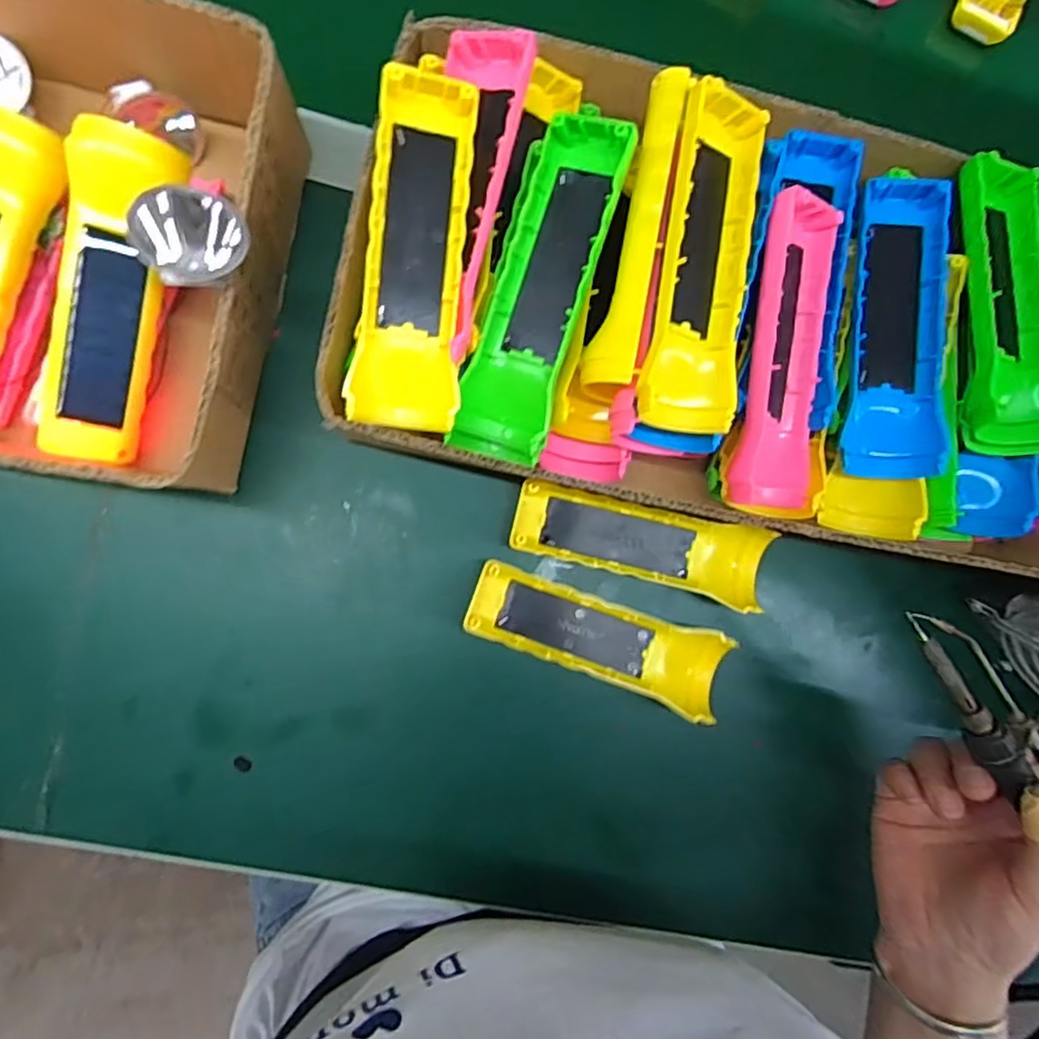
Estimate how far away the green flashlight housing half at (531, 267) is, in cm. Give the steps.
Opposite edges: (598, 114), (489, 456)
Actual size ≈ 17.5 cm
Size in the image = sqrt((598 - 489)^2 + (456 - 114)^2) = 359 px
Focal length ≈ 620 px
Depth = focal length * actual size / size in the image = 620 * 17.5 / 359 = 30.2 cm
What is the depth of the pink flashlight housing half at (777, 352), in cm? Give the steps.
Opposite edges: (797, 185), (763, 516)
Actual size ≈ 17.3 cm
Size in the image = sqrt((797 - 763)^2 + (516 - 185)^2) = 333 px
Depth = focal length * actual size / size in the image = 620 * 17.3 / 333 = 32.2 cm
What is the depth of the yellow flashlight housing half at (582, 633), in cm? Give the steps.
Opposite edges: (470, 602), (715, 679)
Actual size ≈ 15.1 cm
Size in the image = sqrt((715 - 470)^2 + (679 - 602)^2) = 257 px
Depth = focal length * actual size / size in the image = 620 * 15.1 / 257 = 36.4 cm
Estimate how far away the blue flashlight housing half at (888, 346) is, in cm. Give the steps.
Opposite edges: (897, 177), (893, 480)
Actual size ≈ 15.9 cm
Size in the image = sqrt((897 - 893)^2 + (480 - 177)^2) = 303 px
Depth = focal length * actual size / size in the image = 620 * 15.9 / 303 = 32.5 cm
